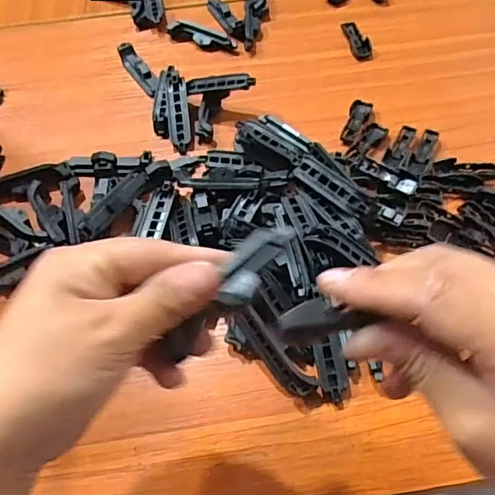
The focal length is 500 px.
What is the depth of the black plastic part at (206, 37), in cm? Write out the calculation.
Endpoints: (167, 26), (237, 48)
True size ≈ 7.4 cm
Apparent size = sqrt((237 - 167)^2 + (48 - 26)^2) = 73 px
Depth = focal length * true size / apparent size = 500 * 7.4 / 73 = 50.7 cm
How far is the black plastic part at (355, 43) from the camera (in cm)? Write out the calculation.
Endpoints: (349, 22), (367, 61)
True size ≈ 4.2 cm
Apparent size = sqrt((367 - 349)^2 + (61 - 22)^2) = 43 px
Depth = focal length * true size / apparent size = 500 * 4.2 / 43 = 48.8 cm
